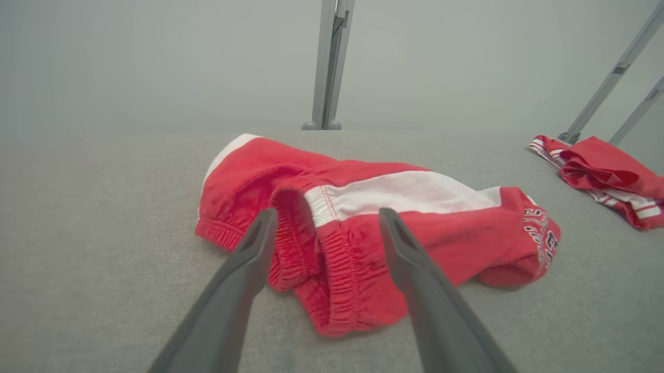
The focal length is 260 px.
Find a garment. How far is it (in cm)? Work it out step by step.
Location: (487, 234)
Opposite edges: (359, 330), (390, 163)
Apparent size = sqrt((390 - 359)^2 + (330 - 163)^2) = 170 px
Actual size ≈ 11.4 cm
Distance = focal length * actual size / apparent size = 260 * 11.4 / 170 = 17.4 cm
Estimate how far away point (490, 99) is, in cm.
79.2
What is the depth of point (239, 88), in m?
0.601
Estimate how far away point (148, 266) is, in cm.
18.0
